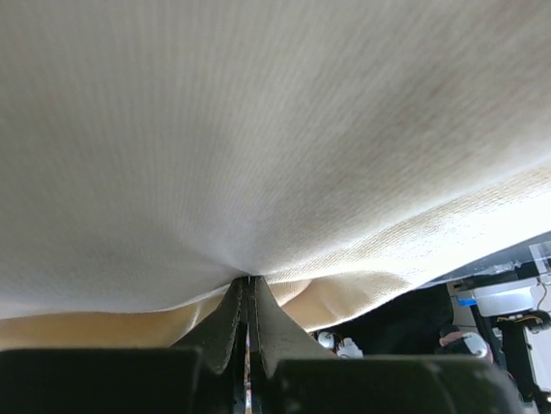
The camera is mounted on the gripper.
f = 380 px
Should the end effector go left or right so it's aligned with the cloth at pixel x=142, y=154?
I'd say left.
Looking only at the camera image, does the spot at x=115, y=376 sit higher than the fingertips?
No.
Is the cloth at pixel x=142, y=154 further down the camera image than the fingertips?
No.
